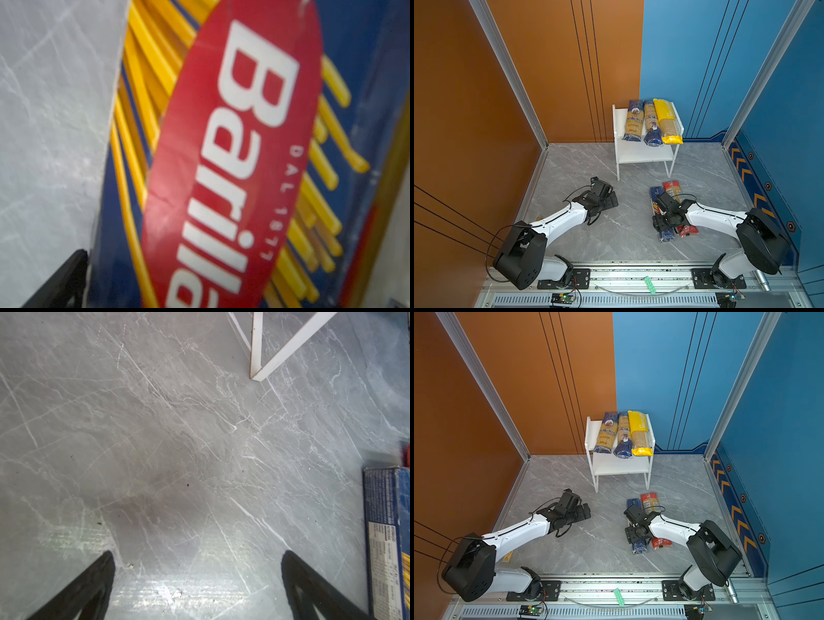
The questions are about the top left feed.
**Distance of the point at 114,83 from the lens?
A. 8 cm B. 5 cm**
A

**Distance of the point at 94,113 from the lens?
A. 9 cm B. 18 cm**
A

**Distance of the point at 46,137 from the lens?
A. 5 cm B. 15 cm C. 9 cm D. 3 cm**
C

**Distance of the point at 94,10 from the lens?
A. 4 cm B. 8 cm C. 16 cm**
B

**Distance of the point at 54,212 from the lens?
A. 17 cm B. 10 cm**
B

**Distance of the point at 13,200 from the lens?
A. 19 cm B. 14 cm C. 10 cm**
C

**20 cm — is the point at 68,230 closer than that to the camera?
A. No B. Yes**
B

